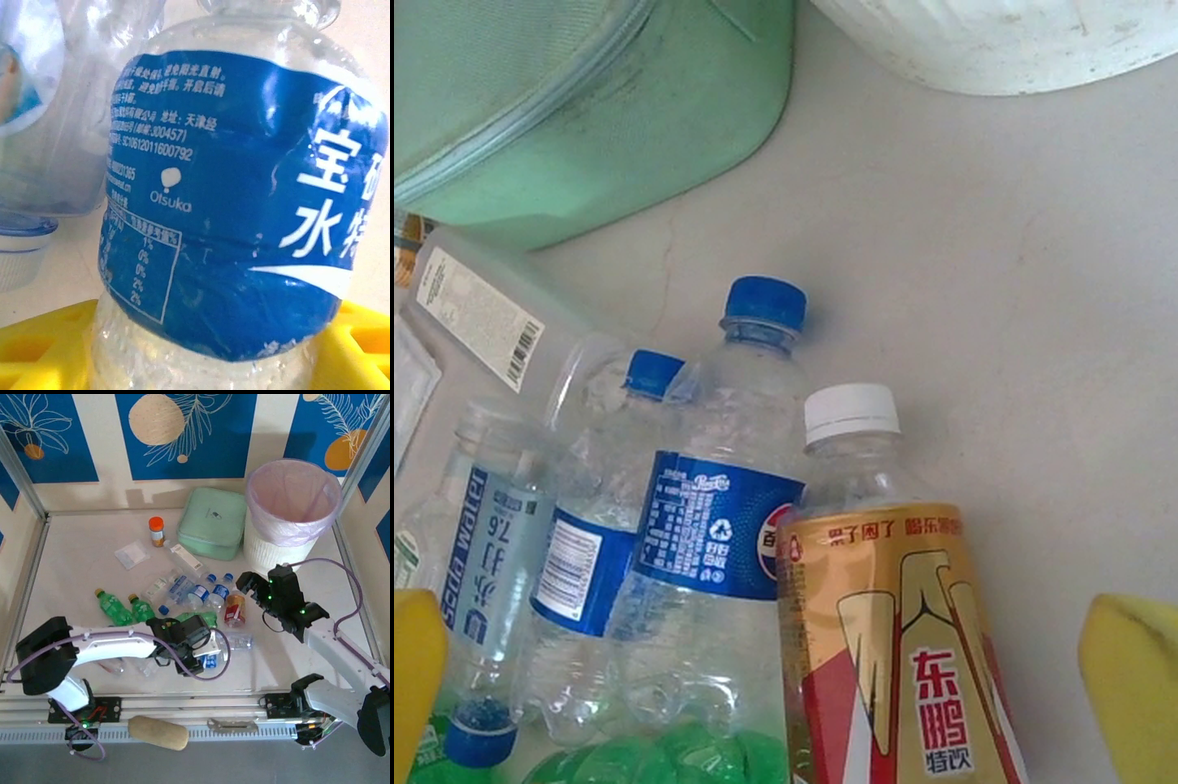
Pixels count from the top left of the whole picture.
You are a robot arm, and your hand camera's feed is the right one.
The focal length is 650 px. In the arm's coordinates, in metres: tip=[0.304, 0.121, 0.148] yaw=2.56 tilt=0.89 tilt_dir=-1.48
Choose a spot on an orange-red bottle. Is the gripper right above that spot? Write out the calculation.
Orange-red bottle: at (905, 660)
Where the gripper would land: (1026, 570)
Error right in the picture ≈ -0.016 m
Error up in the picture ≈ -0.020 m
Picture right, in the arm's axes = (cos(yaw), sin(yaw)) = (cos(2.56), sin(2.56)) = (-0.836, 0.549)
Picture up, in the arm's axes = (-sin(yaw), cos(yaw)) = (-0.549, -0.836)
Move = error right * picture right + error up * picture up = -0.016 * (-0.836, 0.549) + (-0.020) * (-0.549, -0.836) = (0.024, 0.008) m
Goal = tip + move = (0.304, 0.121) + (0.024, 0.008) = (0.328, 0.129) m
Length of the move = sqrt(0.024^2 + 0.008^2) = 0.025 m
Lined up (within 0.02 m)? 0.025 >= 0.02, so no
